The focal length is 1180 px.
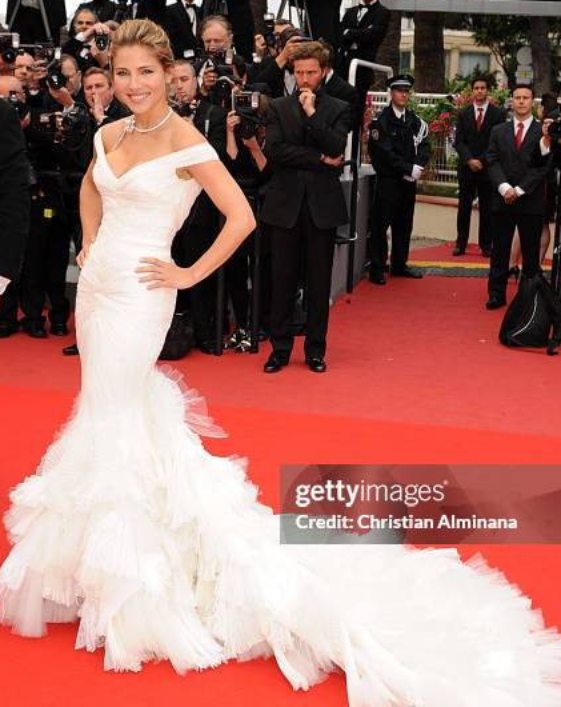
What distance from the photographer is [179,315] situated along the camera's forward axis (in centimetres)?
800

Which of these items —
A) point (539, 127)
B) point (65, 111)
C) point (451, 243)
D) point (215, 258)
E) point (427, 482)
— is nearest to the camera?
point (215, 258)

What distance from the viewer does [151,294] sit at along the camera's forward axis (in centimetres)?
362

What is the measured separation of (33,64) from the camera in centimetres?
824

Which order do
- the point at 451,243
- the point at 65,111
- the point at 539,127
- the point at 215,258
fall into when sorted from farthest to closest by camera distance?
the point at 451,243, the point at 539,127, the point at 65,111, the point at 215,258

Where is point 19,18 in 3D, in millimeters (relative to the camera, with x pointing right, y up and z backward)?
(-2427, 3115, -10998)

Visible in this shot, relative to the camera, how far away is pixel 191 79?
792 cm

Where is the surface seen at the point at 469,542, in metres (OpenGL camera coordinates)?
(0.74, -0.74, -4.61)

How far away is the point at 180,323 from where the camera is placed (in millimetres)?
7904

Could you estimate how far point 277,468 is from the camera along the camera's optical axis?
5506 mm

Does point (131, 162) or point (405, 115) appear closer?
point (131, 162)

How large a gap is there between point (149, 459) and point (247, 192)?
4556 millimetres

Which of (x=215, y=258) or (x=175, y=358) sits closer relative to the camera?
(x=215, y=258)

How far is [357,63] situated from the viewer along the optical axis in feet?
34.6

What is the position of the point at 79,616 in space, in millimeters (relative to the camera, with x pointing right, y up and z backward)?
(-649, -849, -3790)

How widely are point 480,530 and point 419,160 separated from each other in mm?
7101

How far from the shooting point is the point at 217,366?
7.71 metres

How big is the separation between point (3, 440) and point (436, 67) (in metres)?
18.0

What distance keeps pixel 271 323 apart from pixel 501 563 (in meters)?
3.60

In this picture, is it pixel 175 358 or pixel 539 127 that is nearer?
pixel 175 358

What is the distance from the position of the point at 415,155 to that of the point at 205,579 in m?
8.30

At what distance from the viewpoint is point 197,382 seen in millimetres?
7257

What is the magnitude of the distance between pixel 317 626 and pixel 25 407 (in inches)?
138
